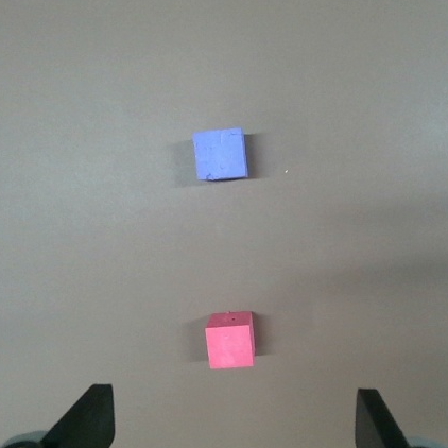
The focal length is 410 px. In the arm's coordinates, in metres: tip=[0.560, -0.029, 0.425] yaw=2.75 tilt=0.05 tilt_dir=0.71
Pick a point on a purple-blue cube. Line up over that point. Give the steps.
Purple-blue cube: pixel (219, 148)
Where the gripper would land: (260, 261)
Offset right in the picture ≈ -0.046 m
Offset up in the picture ≈ 0.151 m
Picture right, in the arm's axes = (cos(yaw), sin(yaw)) = (cos(2.75), sin(2.75)) = (-0.924, 0.382)
Picture up, in the arm's axes = (-sin(yaw), cos(yaw)) = (-0.382, -0.924)
Move = offset right × picture right + offset up × picture up = -0.046 × (-0.924, 0.382) + 0.151 × (-0.382, -0.924) = (-0.015, -0.157) m
New position = tip + move = (0.560, -0.029) + (-0.015, -0.157) = (0.545, -0.186) m
Length of the move = √((-0.015)² + (-0.157)²) = 0.158 m
Lined up before moving (within 0.02 m)? 0.158 ≥ 0.02, so no
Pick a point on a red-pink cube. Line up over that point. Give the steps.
Red-pink cube: pixel (230, 346)
Where the gripper would land: (260, 261)
Offset right in the picture ≈ -0.041 m
Offset up in the picture ≈ -0.108 m
Picture right, in the arm's axes = (cos(yaw), sin(yaw)) = (cos(2.75), sin(2.75)) = (-0.924, 0.382)
Picture up, in the arm's axes = (-sin(yaw), cos(yaw)) = (-0.382, -0.924)
Move = offset right × picture right + offset up × picture up = -0.041 × (-0.924, 0.382) + (-0.108) × (-0.382, -0.924) = (0.079, 0.084) m
New position = tip + move = (0.560, -0.029) + (0.079, 0.084) = (0.639, 0.055) m
Length of the move = √(0.079² + 0.084²) = 0.115 m
Lined up before moving (within 0.02 m)? 0.115 ≥ 0.02, so no
